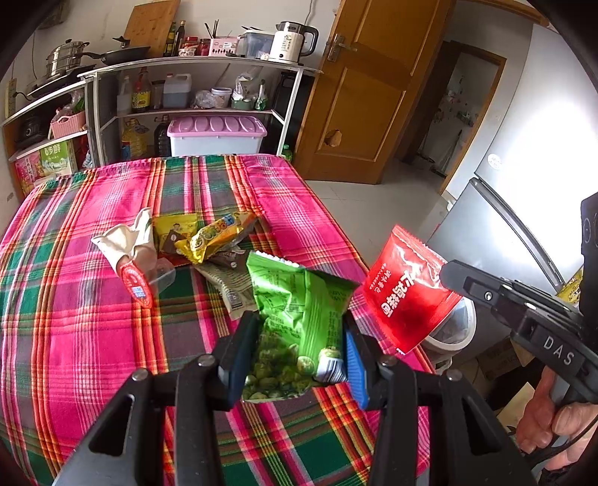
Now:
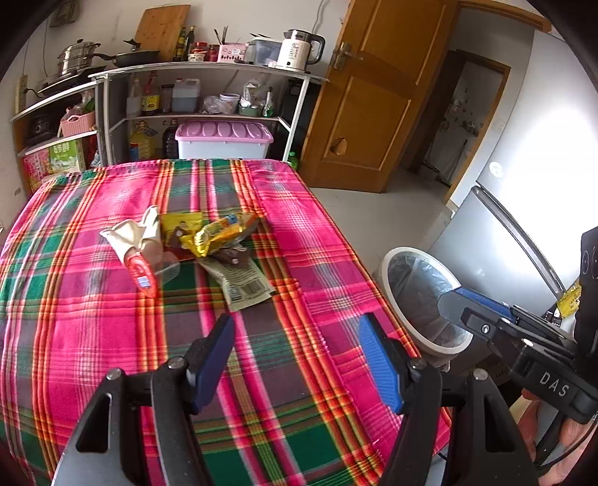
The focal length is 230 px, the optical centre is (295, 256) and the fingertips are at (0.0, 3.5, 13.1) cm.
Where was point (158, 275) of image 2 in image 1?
[153, 284]
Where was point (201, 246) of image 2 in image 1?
[197, 252]
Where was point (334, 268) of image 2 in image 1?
[337, 267]
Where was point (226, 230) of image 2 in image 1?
[223, 233]
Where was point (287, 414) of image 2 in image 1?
[295, 423]
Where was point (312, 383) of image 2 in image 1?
[319, 390]
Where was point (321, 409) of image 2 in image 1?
[329, 417]
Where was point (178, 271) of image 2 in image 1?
[174, 278]
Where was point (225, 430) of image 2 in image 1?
[233, 443]
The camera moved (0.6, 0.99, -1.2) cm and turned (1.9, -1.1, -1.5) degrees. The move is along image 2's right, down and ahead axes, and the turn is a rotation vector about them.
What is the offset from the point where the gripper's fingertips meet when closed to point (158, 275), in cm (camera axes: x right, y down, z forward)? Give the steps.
In image 1: (153, 284)
Lens distortion: large, but it has little effect on this depth
Corrected for the turn = (153, 284) rotated by (-1.9, 1.1, 1.5) degrees = (158, 288)
Disparity in y = 288 - 275 = 13 px
Pixels from centre = 288 - 256 = 32 px
Depth = (focal length * move down - pixels from centre * move ahead) / disparity = (230 * 0.99 - 32 * (-1.2)) / 13 = (227.7 - (-38.4)) / 13 = 266.1 / 13 = 20.5 cm
Right of the camera: about -14.0 cm
Down from the camera: about 1.9 cm
From the fingertips = (right, down, depth) - fingertips = (-14.0, 1.9, 20.5) - (0.0, 3.5, 13.1) = (-14.0, -1.6, 7.4) cm
If I closed now, would that point be between the fingertips? no
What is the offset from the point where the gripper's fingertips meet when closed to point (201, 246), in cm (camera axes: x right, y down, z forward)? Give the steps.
In image 1: (197, 252)
Lens distortion: small
Corrected for the turn = (197, 252) rotated by (-1.9, 1.1, 1.5) degrees = (202, 257)
Disparity in y = 257 - 246 = 11 px
Pixels from centre = 257 - 256 = 1 px
Depth = (focal length * move down - pixels from centre * move ahead) / disparity = (230 * 0.99 - 1 * (-1.2)) / 11 = (227.7 - (-1.2)) / 11 = 228.9 / 11 = 20.8 cm
Right of the camera: about -9.0 cm
Down from the camera: about -1.0 cm
From the fingertips = (right, down, depth) - fingertips = (-9.0, -1.0, 20.8) - (0.0, 3.5, 13.1) = (-9.0, -4.5, 7.7) cm
If I closed now, would that point be between the fingertips? no
